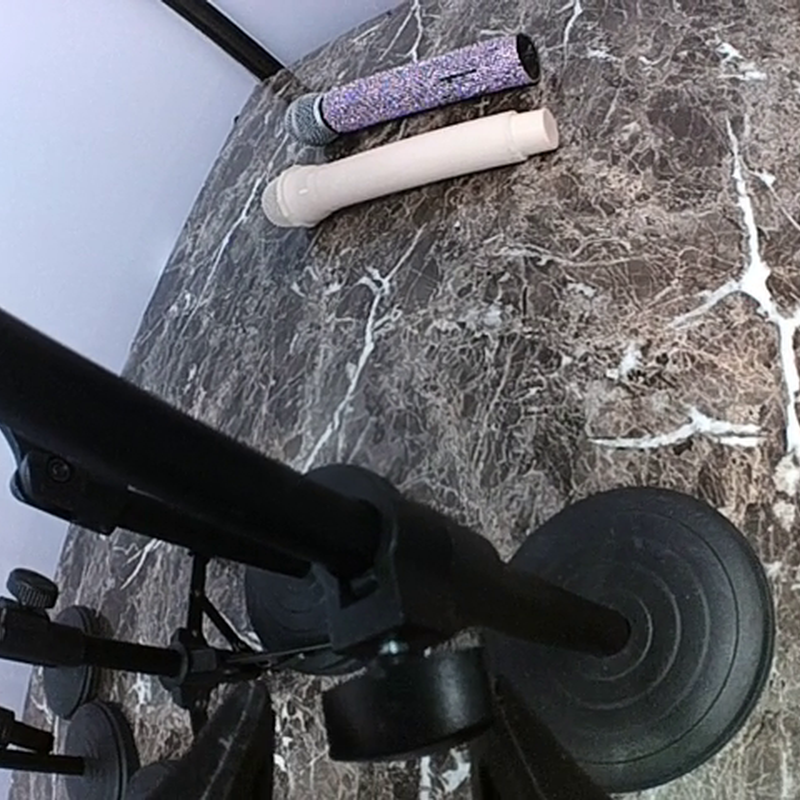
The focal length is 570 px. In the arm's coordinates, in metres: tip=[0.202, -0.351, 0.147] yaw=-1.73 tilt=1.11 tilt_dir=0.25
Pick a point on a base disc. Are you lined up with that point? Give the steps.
Base disc: at (647, 712)
Where the gripper would land, going straight down: (371, 705)
Offset right in the image ≈ 0.021 m
Offset up in the image ≈ -0.011 m
Image right, in the arm's axes = (cos(yaw), sin(yaw)) = (cos(-1.73), sin(-1.73)) = (-0.159, -0.987)
Image up, in the arm's axes = (-sin(yaw), cos(yaw)) = (0.987, -0.159)
Move = offset right · image right + offset up · image up = 0.021 · (-0.159, -0.987) + (-0.011) · (0.987, -0.159) = (-0.014, -0.019) m
New position = tip + move = (0.202, -0.351) + (-0.014, -0.019) = (0.188, -0.370) m
Distance to move = √((-0.014)² + (-0.019)²) = 0.024 m
Lined up (within 0.02 m)? 0.024 ≥ 0.02, so no
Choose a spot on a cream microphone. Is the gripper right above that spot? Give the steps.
Cream microphone: at (302, 195)
Where the gripper would land, going straight down: (371, 705)
Offset right in the image ≈ -0.128 m
Offset up in the image ≈ 0.334 m
Image right, in the arm's axes = (cos(yaw), sin(yaw)) = (cos(-1.73), sin(-1.73)) = (-0.159, -0.987)
Image up, in the arm's axes = (-sin(yaw), cos(yaw)) = (0.987, -0.159)
Move = offset right · image right + offset up · image up = -0.128 · (-0.159, -0.987) + 0.334 · (0.987, -0.159) = (0.350, 0.073) m
New position = tip + move = (0.202, -0.351) + (0.350, 0.073) = (0.552, -0.278) m
Distance to move = √(0.350² + 0.073²) = 0.358 m
Lined up (within 0.02 m)? 0.358 ≥ 0.02, so no
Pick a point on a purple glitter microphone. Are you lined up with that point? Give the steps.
Purple glitter microphone: at (495, 65)
Where the gripper would land, going straight down: (371, 705)
Offset right in the image ≈ 0.037 m
Offset up in the image ≈ 0.352 m
Image right, in the arm's axes = (cos(yaw), sin(yaw)) = (cos(-1.73), sin(-1.73)) = (-0.159, -0.987)
Image up, in the arm's axes = (-sin(yaw), cos(yaw)) = (0.987, -0.159)
Move = offset right · image right + offset up · image up = 0.037 · (-0.159, -0.987) + 0.352 · (0.987, -0.159) = (0.342, -0.092) m
New position = tip + move = (0.202, -0.351) + (0.342, -0.092) = (0.544, -0.443) m
Distance to move = √(0.342² + (-0.092)²) = 0.354 m
Lined up (within 0.02 m)? 0.354 ≥ 0.02, so no
